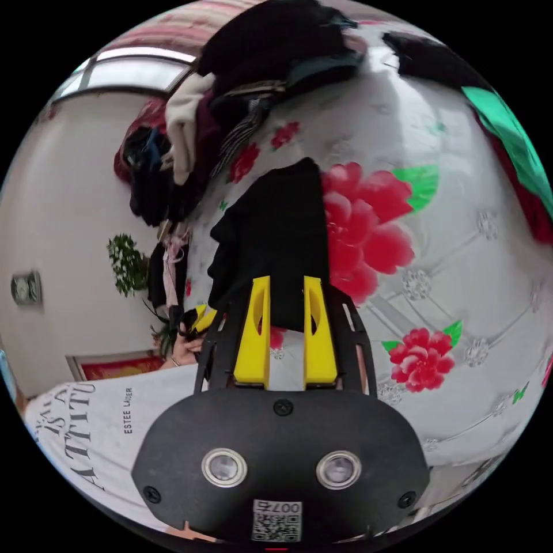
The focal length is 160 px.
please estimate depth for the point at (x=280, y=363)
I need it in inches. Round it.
roughly 10 inches

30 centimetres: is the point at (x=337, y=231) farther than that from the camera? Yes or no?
no

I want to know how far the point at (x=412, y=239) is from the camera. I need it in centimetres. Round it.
roughly 14 centimetres

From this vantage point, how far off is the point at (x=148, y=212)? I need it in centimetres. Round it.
roughly 50 centimetres

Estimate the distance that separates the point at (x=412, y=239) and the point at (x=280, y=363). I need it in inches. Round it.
roughly 10 inches

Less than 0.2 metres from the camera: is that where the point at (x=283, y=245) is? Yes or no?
no

